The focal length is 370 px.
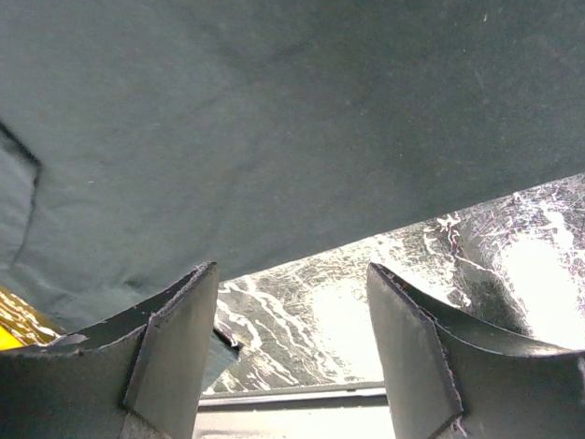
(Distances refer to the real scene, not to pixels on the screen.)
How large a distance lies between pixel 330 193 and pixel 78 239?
273 mm

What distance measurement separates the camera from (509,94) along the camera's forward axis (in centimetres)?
18.2

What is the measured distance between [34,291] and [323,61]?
47.2cm

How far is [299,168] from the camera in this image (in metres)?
0.245

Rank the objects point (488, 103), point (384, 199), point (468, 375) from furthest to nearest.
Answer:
point (384, 199) > point (488, 103) > point (468, 375)

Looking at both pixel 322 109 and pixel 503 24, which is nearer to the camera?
pixel 503 24

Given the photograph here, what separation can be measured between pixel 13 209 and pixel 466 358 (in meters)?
0.444

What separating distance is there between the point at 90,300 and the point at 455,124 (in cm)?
43.6

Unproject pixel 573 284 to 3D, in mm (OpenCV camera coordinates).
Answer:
(183, 42, 233)

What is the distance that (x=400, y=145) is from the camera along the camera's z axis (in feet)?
0.706

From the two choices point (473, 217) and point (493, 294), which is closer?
point (473, 217)

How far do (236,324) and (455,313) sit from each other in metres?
0.310

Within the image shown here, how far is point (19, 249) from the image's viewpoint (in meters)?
0.416

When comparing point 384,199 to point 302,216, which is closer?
point 384,199

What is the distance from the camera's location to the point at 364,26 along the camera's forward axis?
185mm

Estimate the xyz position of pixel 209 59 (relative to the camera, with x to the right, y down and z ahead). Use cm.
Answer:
(-4.9, -9.6, 21.9)

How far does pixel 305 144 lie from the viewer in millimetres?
234

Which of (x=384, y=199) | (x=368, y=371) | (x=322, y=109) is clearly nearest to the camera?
(x=322, y=109)

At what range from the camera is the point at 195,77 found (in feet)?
0.751

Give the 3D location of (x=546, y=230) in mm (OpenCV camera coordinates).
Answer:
(154, 7, 218)

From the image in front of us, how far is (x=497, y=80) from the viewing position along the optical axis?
181 millimetres

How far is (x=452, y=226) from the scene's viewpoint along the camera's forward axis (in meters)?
0.236

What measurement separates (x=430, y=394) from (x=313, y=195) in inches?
7.16
